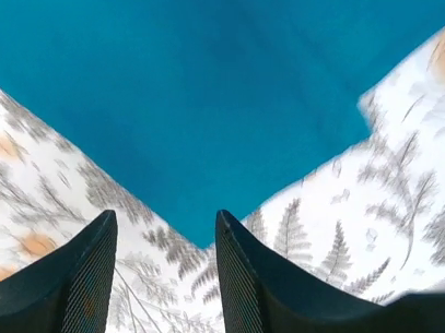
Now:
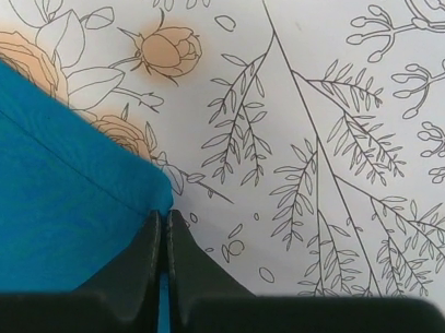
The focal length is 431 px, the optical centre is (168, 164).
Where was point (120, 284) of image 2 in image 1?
on the gripper
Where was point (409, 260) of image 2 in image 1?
out of view
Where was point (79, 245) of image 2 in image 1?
out of view
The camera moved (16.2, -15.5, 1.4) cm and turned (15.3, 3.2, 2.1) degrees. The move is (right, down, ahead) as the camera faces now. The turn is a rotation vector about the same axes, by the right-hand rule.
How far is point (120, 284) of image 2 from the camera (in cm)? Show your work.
Match in image 1: it moves with the camera, so can't triangulate
Depth by eye: about 8.3 cm
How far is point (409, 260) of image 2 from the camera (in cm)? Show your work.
Match in image 1: out of view, so can't triangulate
Depth by eye: about 16.1 cm
